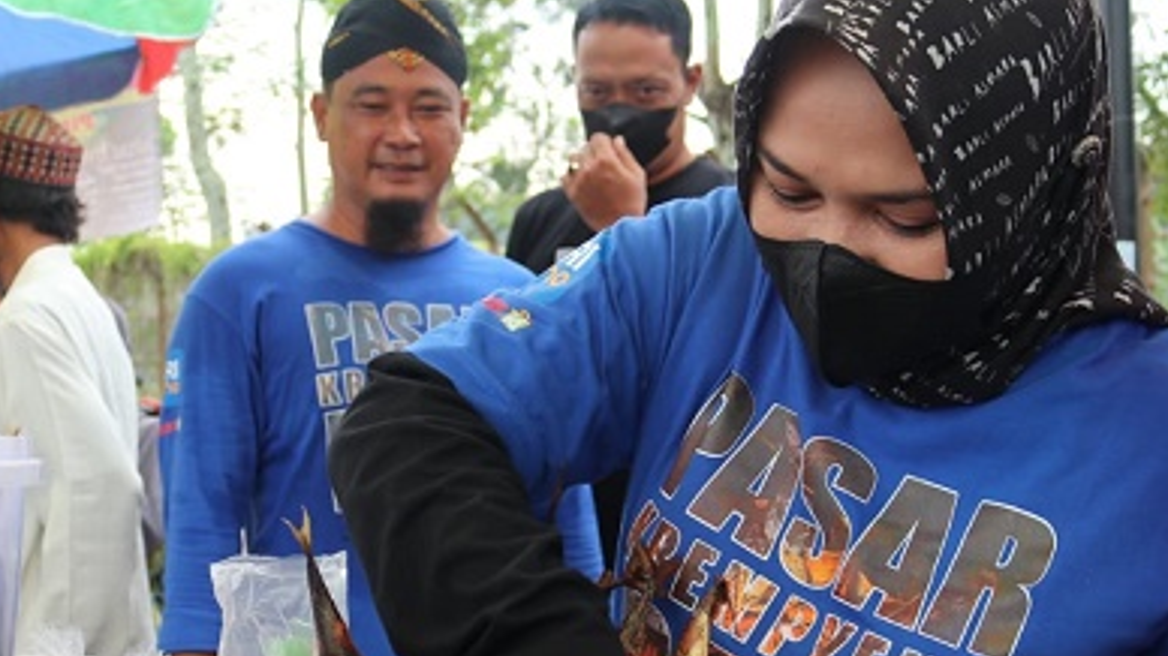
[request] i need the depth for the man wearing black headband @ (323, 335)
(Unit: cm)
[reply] The camera is 304.3 cm from the man wearing black headband @ (323, 335).
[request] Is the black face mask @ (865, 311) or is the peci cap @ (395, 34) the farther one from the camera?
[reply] The peci cap is the more distant one.
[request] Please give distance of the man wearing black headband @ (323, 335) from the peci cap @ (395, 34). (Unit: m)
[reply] Around 0.397 m, point to point.
